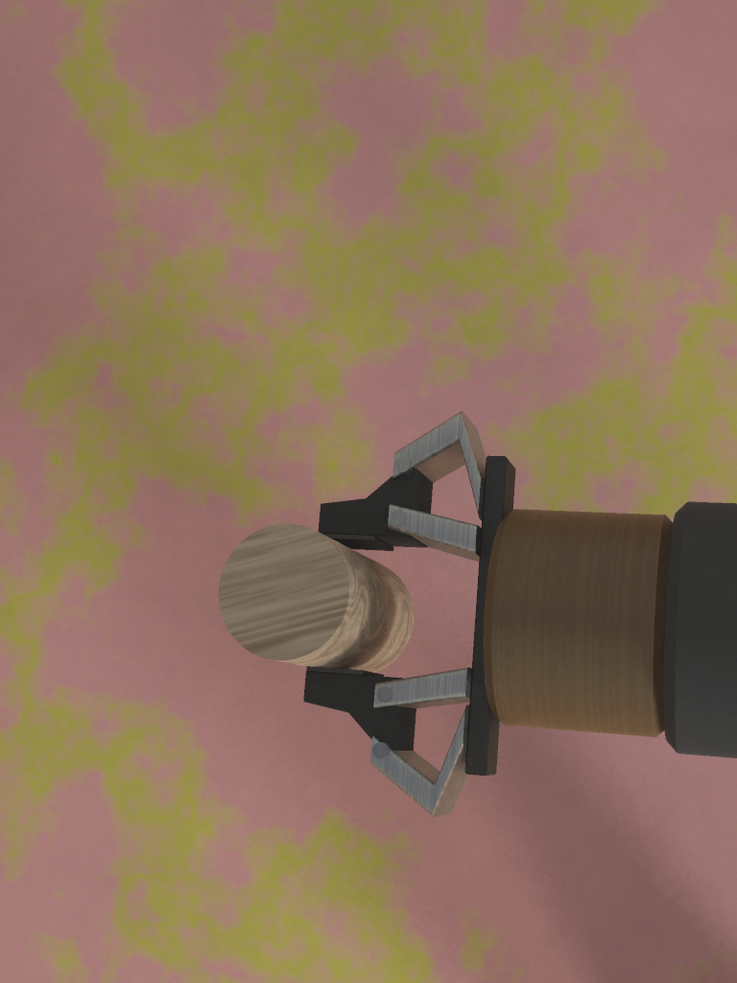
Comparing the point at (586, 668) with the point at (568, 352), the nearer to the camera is the point at (586, 668).
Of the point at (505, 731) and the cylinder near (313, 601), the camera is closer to the cylinder near (313, 601).
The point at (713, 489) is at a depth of 0.663 meters.
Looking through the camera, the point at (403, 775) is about 0.379 meters away.
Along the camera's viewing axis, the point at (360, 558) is 0.397 meters out.
